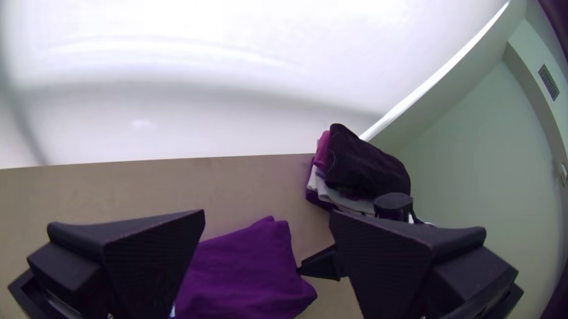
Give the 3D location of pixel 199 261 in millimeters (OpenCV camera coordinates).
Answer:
(-137, 169, 298)

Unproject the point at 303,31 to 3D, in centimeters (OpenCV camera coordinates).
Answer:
(4.3, -25.0, 35.6)

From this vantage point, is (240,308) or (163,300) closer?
(163,300)

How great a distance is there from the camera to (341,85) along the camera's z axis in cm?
58.4

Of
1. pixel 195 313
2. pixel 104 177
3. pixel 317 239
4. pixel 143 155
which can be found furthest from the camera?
pixel 317 239

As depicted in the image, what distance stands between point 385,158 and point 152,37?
2.043 feet

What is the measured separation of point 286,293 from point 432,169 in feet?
5.676

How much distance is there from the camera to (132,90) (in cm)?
29.8

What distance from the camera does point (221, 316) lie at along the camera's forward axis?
248mm

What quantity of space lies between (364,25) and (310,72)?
0.181 metres

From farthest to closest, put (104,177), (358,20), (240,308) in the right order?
(358,20) → (104,177) → (240,308)

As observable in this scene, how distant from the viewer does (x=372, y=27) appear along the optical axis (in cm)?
39.6

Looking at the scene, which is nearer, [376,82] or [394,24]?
[394,24]

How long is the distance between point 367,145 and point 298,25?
376 millimetres

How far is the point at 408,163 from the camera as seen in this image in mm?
1686

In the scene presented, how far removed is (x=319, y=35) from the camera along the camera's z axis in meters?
0.378

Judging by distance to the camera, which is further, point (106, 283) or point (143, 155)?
point (143, 155)

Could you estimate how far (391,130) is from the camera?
103.0cm

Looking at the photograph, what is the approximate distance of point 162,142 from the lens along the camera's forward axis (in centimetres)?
45.5

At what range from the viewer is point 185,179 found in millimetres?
402

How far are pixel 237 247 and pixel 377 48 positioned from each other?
1.911 feet

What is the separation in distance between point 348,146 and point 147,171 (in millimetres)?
466

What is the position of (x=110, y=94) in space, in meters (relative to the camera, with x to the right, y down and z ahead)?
(-0.315, -0.122, 0.275)
